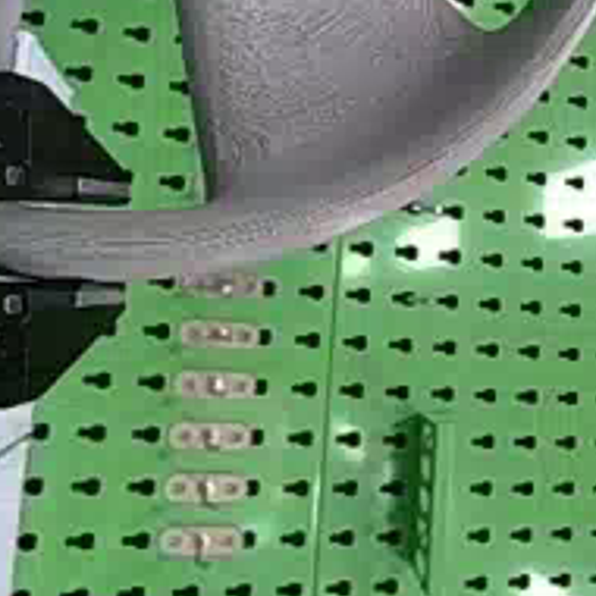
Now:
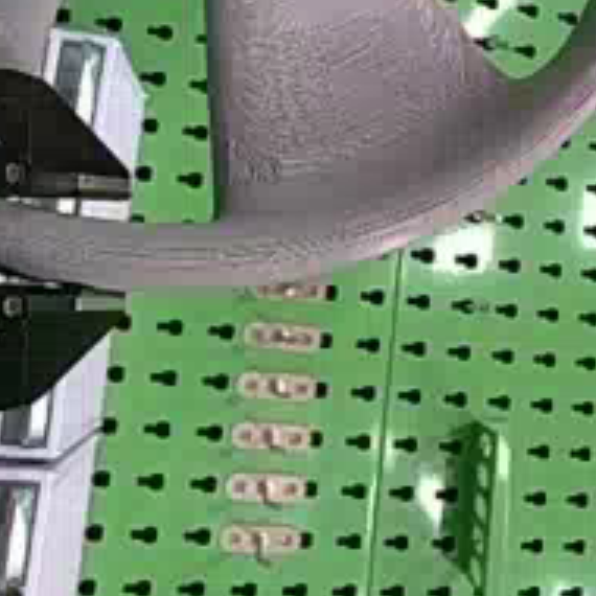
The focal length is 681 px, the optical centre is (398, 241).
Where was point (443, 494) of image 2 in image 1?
[389, 487]
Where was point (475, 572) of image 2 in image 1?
[420, 564]
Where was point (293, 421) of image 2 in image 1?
[232, 420]
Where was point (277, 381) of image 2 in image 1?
[215, 379]
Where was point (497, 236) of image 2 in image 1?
[437, 228]
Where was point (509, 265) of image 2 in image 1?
[450, 255]
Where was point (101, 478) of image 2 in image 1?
[34, 485]
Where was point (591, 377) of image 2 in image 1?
[534, 366]
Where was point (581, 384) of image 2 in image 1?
[525, 373]
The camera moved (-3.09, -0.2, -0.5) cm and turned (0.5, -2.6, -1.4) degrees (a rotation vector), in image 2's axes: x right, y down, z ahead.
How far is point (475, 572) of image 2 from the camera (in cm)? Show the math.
Match in image 1: (420, 564)
Lens distortion: small
With the camera's turn undone = (420, 564) rotated by (-0.5, 2.6, 1.4) degrees = (443, 573)
Shift in x = 443 - 475 = -32 px
Pixels from centre = 443 - 398 = 45 px
Depth = (focal length * move right - pixels from centre * move ahead) / shift = (681 * (-3.09) - 45 * (-0.5)) / (-32) = (-2104.29 - (-22.5)) / (-32) = -2081.79 / (-32) = 65.1 cm
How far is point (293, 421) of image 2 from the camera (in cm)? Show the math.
Match in image 1: (232, 420)
Lens distortion: small
With the camera's turn undone = (232, 420) rotated by (-0.5, 2.6, 1.4) degrees = (260, 421)
Shift in x = 260 - 293 = -33 px
Pixels from centre = 260 - 398 = -138 px
Depth = (focal length * move right - pixels from centre * move ahead) / shift = (681 * (-3.09) - (-138) * (-0.5)) / (-33) = (-2104.29 - 69) / (-33) = -2173.29 / (-33) = 65.9 cm
